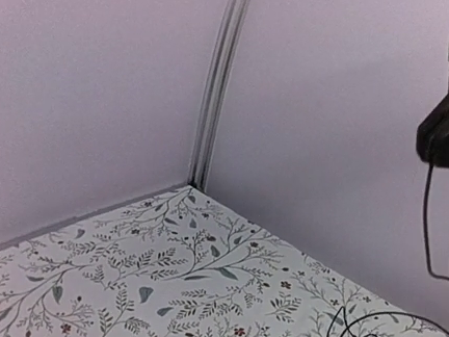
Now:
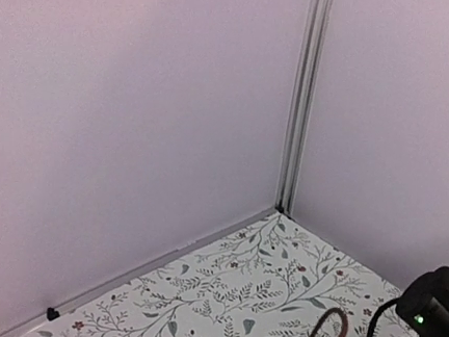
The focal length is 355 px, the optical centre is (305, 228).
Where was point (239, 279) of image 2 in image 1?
[139, 245]
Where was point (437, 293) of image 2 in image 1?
moved
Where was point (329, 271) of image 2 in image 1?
[243, 243]
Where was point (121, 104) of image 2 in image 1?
[26, 32]
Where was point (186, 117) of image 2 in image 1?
[95, 59]
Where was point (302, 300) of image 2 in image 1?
[210, 269]
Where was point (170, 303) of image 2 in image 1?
[59, 267]
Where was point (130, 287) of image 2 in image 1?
[17, 250]
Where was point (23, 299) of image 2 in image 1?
out of view
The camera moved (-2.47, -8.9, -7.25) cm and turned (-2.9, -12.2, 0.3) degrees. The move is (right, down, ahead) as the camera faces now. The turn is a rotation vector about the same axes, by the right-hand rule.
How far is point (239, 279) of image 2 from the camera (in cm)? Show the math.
Match in image 1: (139, 245)
Lens distortion: too large to triangulate
Depth by eye ≈ 61.6 cm
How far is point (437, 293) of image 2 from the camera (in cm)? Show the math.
Match in image 1: it moved, so can't triangulate
Depth by eye ≈ 31.3 cm
